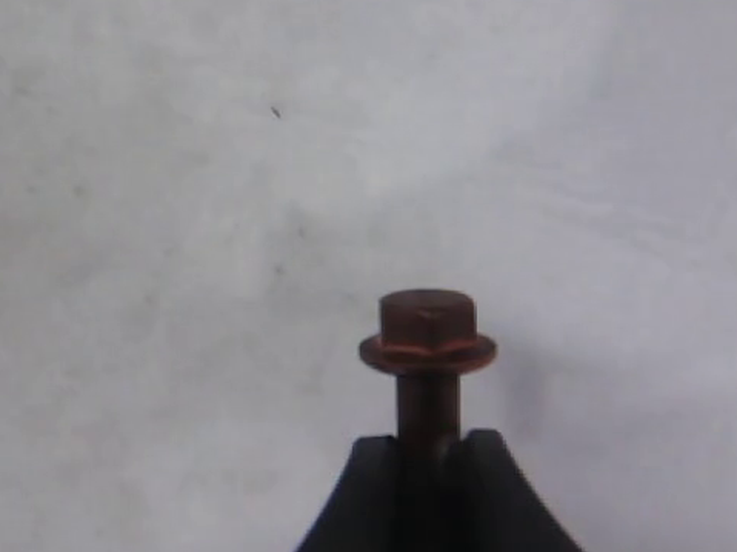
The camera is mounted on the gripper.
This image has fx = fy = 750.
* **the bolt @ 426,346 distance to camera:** 10.2 centimeters.
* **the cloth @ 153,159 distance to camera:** 17.4 centimeters.
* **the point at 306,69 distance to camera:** 17.1 centimeters.
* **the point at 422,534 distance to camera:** 10.6 centimeters.
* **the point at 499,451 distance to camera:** 10.8 centimeters.
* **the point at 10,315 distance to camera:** 17.9 centimeters.
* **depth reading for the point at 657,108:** 17.7 centimeters.
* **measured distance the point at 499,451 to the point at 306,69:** 10.1 centimeters.
